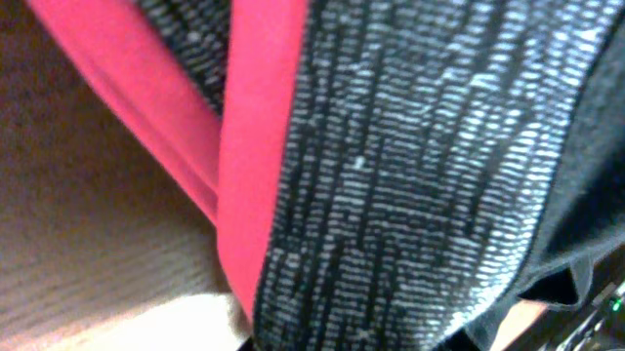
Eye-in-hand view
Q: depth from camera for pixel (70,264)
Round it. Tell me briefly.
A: 7 cm or so.
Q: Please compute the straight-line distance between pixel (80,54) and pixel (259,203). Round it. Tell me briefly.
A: I'd say 4 cm.
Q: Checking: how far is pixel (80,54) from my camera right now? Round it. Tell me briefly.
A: It's about 5 cm away.
